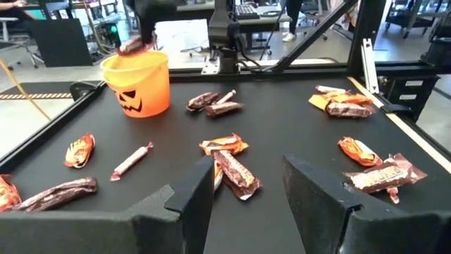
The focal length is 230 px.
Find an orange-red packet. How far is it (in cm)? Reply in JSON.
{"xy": [354, 148], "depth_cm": 37.0}
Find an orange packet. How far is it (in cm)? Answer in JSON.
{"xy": [11, 191], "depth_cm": 32.5}
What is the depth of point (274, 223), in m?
0.281
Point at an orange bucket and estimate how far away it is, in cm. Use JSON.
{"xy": [137, 73], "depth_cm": 45.0}
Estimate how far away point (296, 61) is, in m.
0.770
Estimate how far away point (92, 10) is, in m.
4.140
